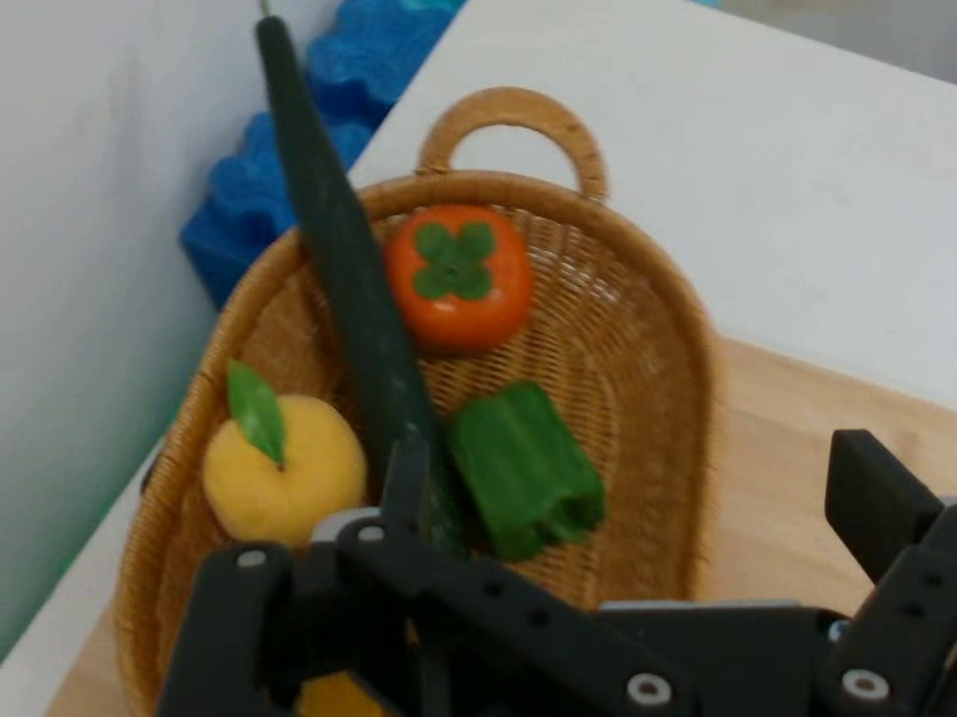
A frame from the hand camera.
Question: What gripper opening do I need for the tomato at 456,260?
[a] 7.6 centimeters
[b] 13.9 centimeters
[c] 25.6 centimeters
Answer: a

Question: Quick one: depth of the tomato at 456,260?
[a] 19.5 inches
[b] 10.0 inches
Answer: a

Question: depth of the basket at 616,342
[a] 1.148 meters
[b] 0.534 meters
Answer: b

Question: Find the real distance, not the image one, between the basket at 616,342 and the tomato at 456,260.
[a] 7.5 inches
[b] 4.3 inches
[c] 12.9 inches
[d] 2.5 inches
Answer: b

